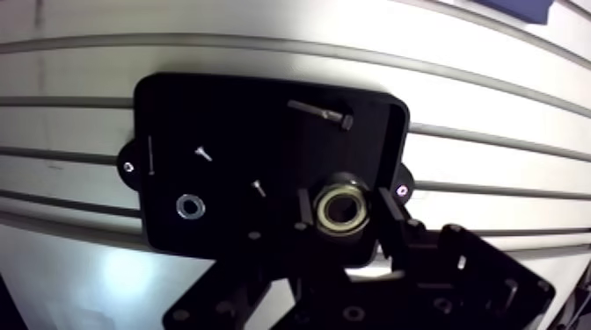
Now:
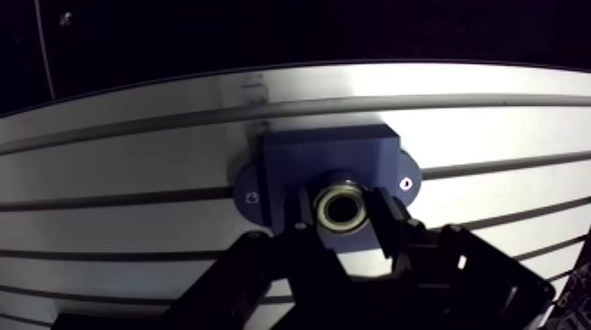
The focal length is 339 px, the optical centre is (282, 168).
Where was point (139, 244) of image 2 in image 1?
out of view
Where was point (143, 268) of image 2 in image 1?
out of view
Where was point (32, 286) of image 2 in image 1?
[133, 27]
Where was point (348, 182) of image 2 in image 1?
moved
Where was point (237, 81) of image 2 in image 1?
out of view
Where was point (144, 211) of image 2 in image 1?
out of view
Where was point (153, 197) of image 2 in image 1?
out of view
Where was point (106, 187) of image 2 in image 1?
out of view
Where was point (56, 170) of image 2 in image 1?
out of view
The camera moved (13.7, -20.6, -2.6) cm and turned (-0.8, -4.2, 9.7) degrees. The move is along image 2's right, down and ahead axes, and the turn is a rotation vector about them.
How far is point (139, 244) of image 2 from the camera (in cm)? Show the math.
Match in image 1: out of view, so can't triangulate
Depth by eye ≈ 22.8 cm
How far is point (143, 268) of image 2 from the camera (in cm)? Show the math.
Match in image 1: out of view, so can't triangulate
Depth by eye ≈ 23.8 cm
